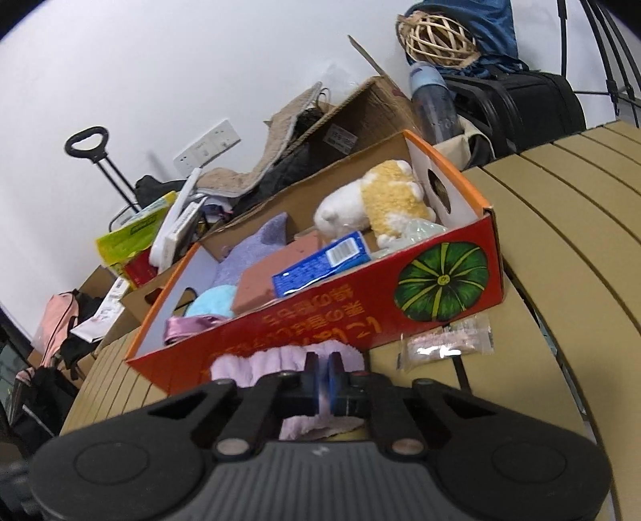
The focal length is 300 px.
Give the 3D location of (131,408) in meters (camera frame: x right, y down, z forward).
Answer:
(-0.259, 0.161, 0.321)

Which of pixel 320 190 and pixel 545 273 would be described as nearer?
pixel 545 273

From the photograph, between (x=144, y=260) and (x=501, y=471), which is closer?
(x=501, y=471)

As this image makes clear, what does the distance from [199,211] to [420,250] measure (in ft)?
1.256

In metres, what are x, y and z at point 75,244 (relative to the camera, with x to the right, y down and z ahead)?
(-1.277, -0.235, 1.139)

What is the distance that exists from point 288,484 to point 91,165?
1.389 m

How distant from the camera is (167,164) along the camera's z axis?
908mm

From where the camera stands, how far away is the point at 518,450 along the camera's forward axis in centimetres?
4.7

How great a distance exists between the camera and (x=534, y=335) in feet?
0.466

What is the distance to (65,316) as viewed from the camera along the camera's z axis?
1.089 metres

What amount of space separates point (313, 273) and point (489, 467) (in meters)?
0.177

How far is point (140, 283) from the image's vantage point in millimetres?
457

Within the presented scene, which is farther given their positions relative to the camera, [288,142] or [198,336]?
[288,142]

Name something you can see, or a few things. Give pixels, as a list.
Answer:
- black bag (517,104)

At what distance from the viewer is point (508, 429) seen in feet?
0.183

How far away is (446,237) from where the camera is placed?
14.0cm

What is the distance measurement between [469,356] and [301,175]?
0.342 metres

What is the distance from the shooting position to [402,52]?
633mm
